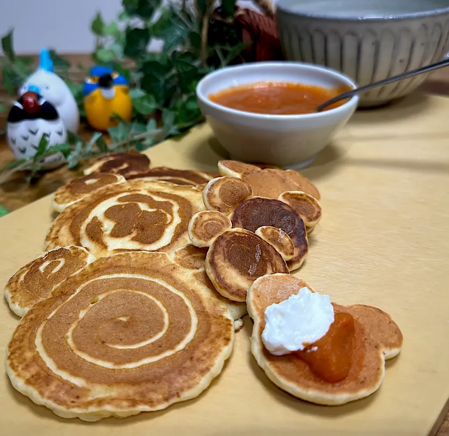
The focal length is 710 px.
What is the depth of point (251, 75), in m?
0.546
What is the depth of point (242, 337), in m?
0.384
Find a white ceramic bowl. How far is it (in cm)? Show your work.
Pixel: (272, 128)
Endpoints: (202, 111), (348, 118)
Span in the image = sqrt((348 - 202)^2 + (118 - 111)^2) = 146 px
Physical span: about 10.2 cm
Depth = focal length * physical span / span in the image = 710 * 10.2 / 146 = 49.6 cm
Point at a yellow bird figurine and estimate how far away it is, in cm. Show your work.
Pixel: (106, 98)
Endpoints: (104, 66), (107, 129)
Span in the image = sqrt((107 - 104)^2 + (129 - 66)^2) = 63 px
Physical span: about 5.1 cm
Depth = focal length * physical span / span in the image = 710 * 5.1 / 63 = 57.5 cm
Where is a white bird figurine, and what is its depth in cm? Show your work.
Pixel: (53, 92)
Endpoints: (40, 53), (77, 130)
Span in the image = sqrt((77 - 40)^2 + (130 - 53)^2) = 85 px
Physical span: about 6.5 cm
Depth = focal length * physical span / span in the image = 710 * 6.5 / 85 = 54.3 cm
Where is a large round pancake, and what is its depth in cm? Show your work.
Pixel: (120, 339)
Endpoints: (8, 367), (228, 313)
Span in the image = sqrt((228 - 8)^2 + (367 - 313)^2) = 227 px
Physical span: about 11.8 cm
Depth = focal length * physical span / span in the image = 710 * 11.8 / 227 = 36.9 cm
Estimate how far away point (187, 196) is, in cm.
45.5
